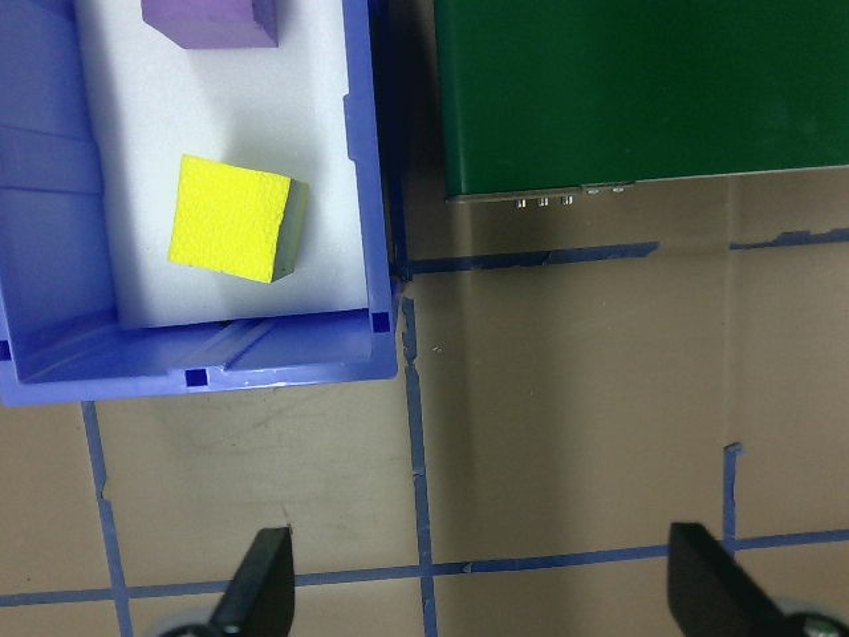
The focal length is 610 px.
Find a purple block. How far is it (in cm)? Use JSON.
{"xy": [210, 20], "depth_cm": 33.0}
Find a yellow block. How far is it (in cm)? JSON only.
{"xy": [236, 219], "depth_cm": 34.2}
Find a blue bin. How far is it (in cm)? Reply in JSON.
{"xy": [200, 365], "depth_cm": 30.8}
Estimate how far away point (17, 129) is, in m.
0.323
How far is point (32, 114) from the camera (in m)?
0.334
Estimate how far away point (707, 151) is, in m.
0.361
